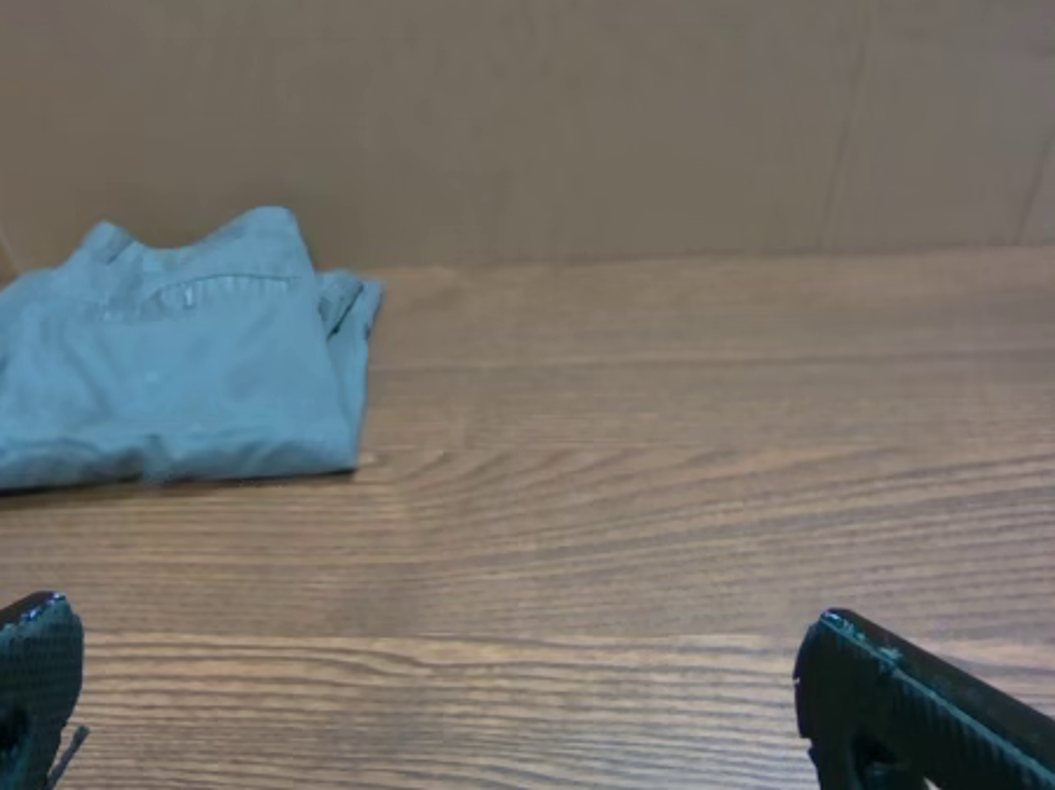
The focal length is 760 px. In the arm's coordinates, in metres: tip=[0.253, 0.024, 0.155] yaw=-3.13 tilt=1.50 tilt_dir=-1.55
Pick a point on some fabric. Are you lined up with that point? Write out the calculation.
Fabric: at (158, 366)
Spot straight below the gripper: below the image
Error right in the image ≈ -0.172 m
Error up in the image ≈ 0.313 m
Image right, in the arm's axes = (cos(yaw), sin(yaw)) = (cos(-3.13), sin(-3.13)) = (-1.000, -0.012)
Image up, in the arm's axes = (-sin(yaw), cos(yaw)) = (0.012, -1.000)
Move = error right × image right + error up × image up = -0.172 × (-1.000, -0.012) + 0.313 × (0.012, -1.000) = (0.176, -0.311) m
Target = tip + move = (0.253, 0.024) + (0.176, -0.311) = (0.429, -0.287) m
Length of the move = √(0.176² + (-0.311)²) = 0.357 m
Lined up (within 0.02 m)? 0.357 ≥ 0.02, so no
